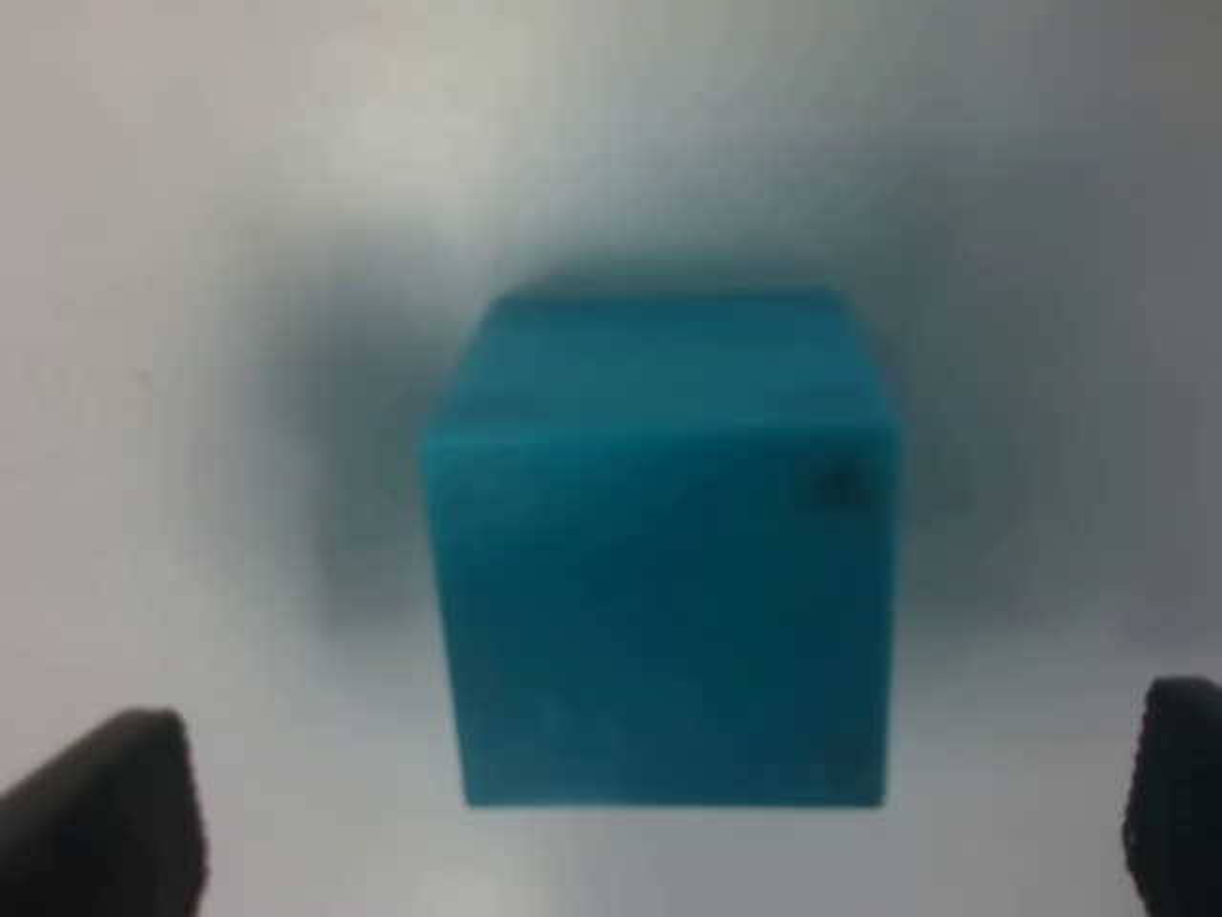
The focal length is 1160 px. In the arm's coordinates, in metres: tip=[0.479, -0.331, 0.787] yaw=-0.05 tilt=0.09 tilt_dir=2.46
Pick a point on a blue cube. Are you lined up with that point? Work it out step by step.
Blue cube: pixel (659, 554)
Going straight down, the gripper lands at: (639, 749)
Error right in the image: about 0.002 m
Error up in the image: about 0.028 m
Image right, in the arm's axes = (cos(yaw), sin(yaw)) = (cos(-0.05), sin(-0.05)) = (0.999, -0.050)
Image up, in the arm's axes = (-sin(yaw), cos(yaw)) = (0.050, 0.999)
Move = error right * image right + error up * image up = 0.002 * (0.999, -0.050) + 0.028 * (0.050, 0.999) = (0.003, 0.028) m
New position = tip + move = (0.479, -0.331) + (0.003, 0.028) = (0.482, -0.303) m
Length of the move = sqrt(0.003^2 + 0.028^2) = 0.028 m
Lined up (within 0.02 m)? 0.028 >= 0.02, so no
